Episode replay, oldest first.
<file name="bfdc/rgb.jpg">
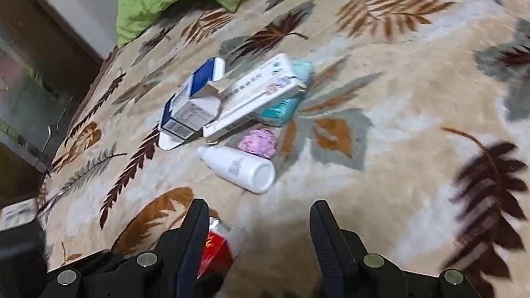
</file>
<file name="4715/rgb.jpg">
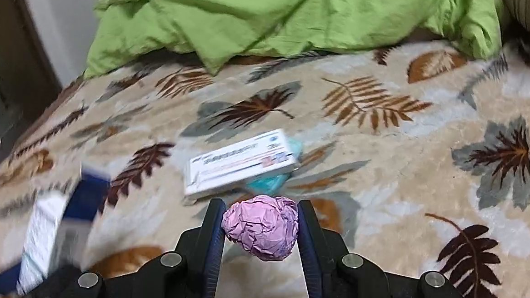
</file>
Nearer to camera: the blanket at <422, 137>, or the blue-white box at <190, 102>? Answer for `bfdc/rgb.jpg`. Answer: blanket
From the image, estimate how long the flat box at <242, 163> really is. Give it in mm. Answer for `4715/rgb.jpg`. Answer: 112
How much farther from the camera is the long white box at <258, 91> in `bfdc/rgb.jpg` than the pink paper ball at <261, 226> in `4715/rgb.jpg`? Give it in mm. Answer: 162
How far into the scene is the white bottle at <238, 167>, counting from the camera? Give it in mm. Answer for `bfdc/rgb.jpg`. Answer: 231
